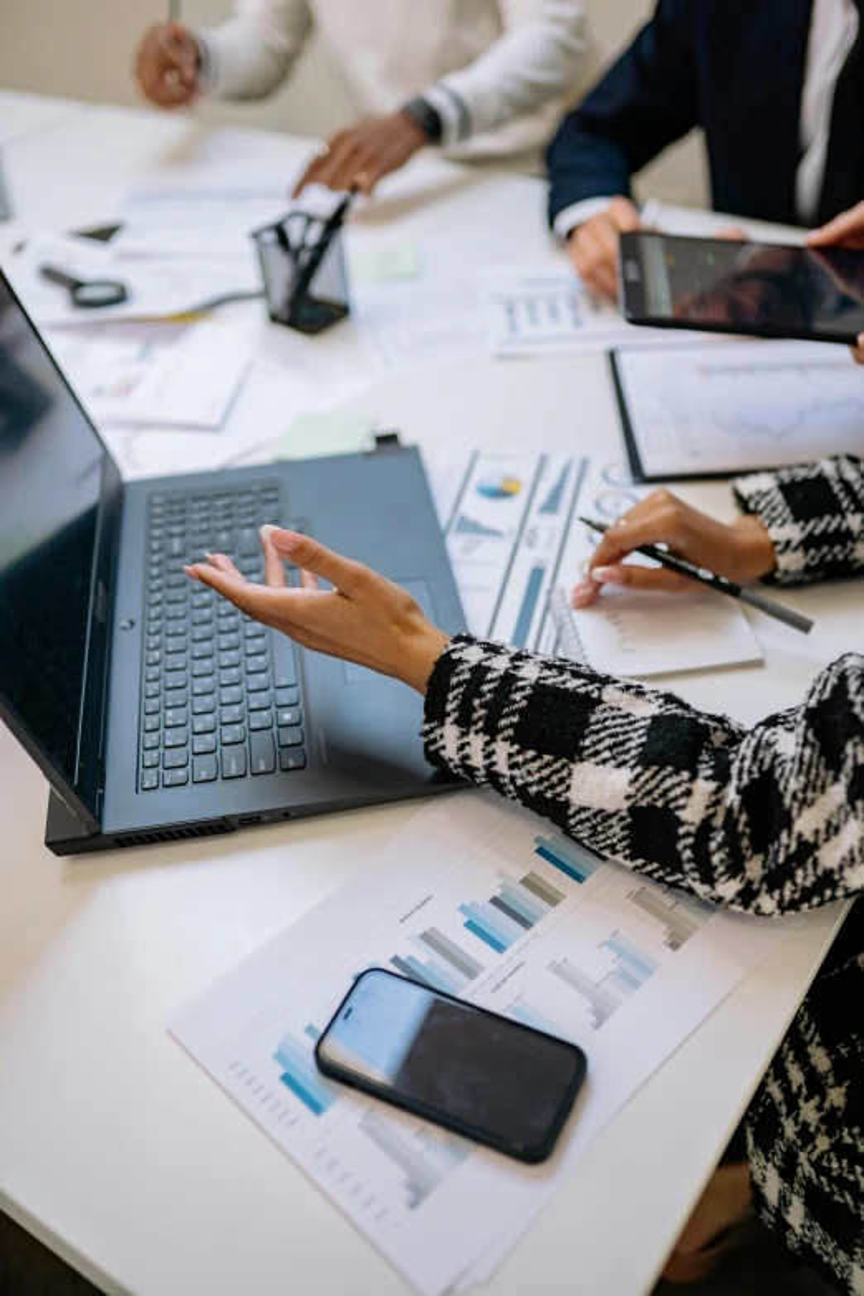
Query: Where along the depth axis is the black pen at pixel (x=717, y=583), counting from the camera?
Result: Somewhere near 92.3 cm.
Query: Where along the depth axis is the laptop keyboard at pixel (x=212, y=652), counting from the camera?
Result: Somewhere near 91.3 cm.
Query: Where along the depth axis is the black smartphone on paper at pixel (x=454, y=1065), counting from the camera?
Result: Somewhere near 71.6 cm.
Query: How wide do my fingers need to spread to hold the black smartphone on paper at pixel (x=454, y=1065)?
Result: Around 6.3 cm across.
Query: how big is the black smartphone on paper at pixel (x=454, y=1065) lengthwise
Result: 13.4 cm or so.
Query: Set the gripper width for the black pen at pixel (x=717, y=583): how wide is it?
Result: Somewhere near 0.9 cm.
